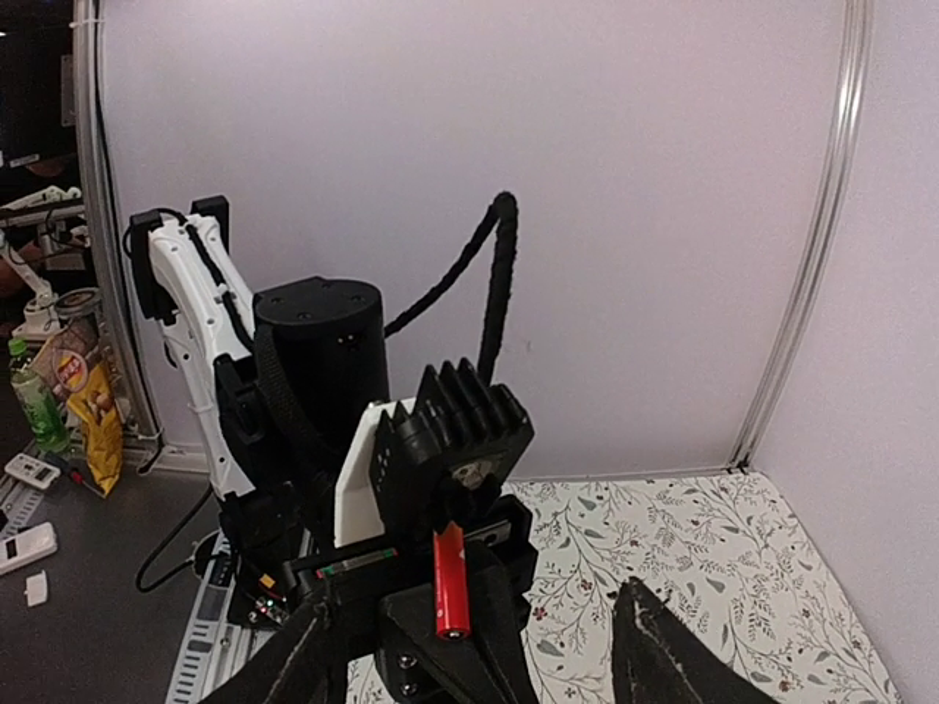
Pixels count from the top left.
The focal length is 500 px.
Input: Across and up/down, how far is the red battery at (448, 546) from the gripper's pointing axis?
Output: 9 mm to the left; 38 mm down
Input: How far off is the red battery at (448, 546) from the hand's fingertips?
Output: about 64 mm
